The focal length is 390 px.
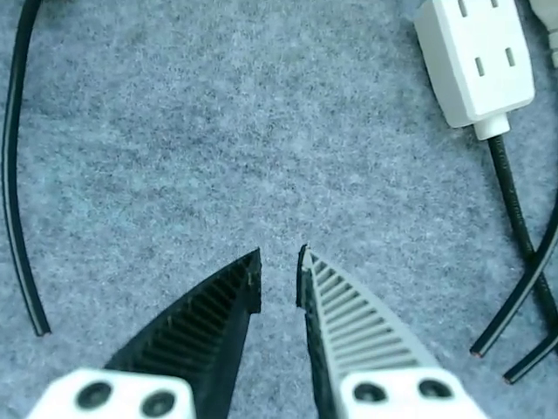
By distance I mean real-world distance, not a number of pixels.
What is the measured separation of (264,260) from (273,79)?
7.2 cm

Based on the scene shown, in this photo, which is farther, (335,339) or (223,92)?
(223,92)

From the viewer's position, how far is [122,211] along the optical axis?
156mm

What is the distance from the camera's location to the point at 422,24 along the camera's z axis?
153 millimetres

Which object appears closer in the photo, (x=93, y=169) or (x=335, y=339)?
(x=335, y=339)

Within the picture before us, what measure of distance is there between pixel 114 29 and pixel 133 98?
0.093ft

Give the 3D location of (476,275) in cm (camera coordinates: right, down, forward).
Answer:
(8.0, 2.6, 16.0)

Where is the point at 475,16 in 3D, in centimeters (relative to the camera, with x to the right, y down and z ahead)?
(7.0, -6.9, 14.0)

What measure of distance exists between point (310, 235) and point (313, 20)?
0.086m

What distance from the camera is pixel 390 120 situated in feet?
0.521

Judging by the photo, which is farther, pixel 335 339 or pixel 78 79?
pixel 78 79

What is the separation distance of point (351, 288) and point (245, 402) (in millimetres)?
80

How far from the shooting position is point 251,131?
157 mm

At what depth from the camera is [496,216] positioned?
16.0 cm

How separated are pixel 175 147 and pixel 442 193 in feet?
0.356

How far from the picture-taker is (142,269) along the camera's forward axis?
156 mm

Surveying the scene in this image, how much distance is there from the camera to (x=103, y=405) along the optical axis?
70 millimetres

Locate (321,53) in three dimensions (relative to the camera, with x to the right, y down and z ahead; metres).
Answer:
(0.017, -0.063, 0.158)

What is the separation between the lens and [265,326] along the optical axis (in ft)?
0.515

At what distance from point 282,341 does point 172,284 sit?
1.95 inches

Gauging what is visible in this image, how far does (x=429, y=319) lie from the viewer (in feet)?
0.521
